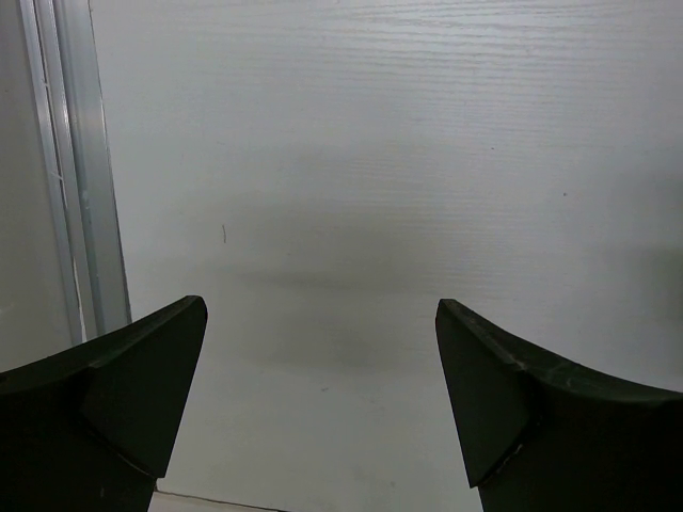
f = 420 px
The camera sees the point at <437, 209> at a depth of 10.6 inches.
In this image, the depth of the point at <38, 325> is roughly 13.3 inches.
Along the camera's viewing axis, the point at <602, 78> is 9.2 inches out.
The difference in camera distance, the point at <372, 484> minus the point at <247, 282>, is 1.9 inches.
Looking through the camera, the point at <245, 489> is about 14.6 inches away.
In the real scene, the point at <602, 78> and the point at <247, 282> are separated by 10.0 inches, point to point.
